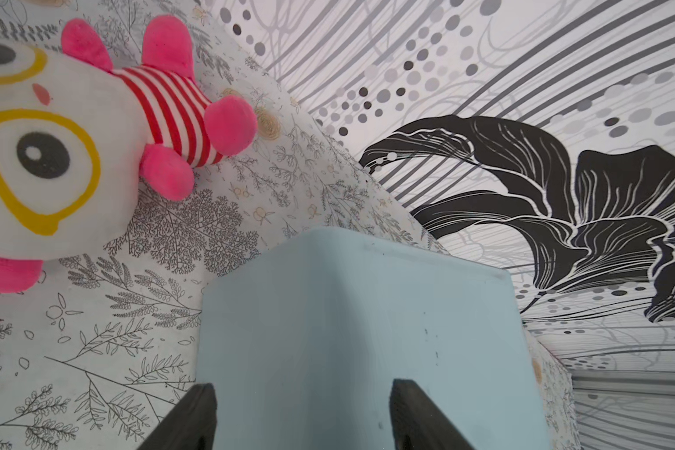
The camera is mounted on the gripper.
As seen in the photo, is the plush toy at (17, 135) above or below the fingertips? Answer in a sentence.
The plush toy at (17, 135) appears above the fingertips in the photo.

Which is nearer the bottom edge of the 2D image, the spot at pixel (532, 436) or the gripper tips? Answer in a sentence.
The spot at pixel (532, 436) is closer to the bottom edge than the gripper tips.

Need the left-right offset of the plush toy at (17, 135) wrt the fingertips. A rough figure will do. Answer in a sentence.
Taken left-right from the claw, the plush toy at (17, 135) is located 136 millimeters left.

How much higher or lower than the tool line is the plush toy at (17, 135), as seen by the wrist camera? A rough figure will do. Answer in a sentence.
In the eye-in-hand camera, the up/down gap between the gripper's aim and the plush toy at (17, 135) is 60 millimeters up.

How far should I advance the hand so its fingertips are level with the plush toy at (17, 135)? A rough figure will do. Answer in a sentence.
The approach-axis offset between the TCP and the plush toy at (17, 135) is 84 millimeters.

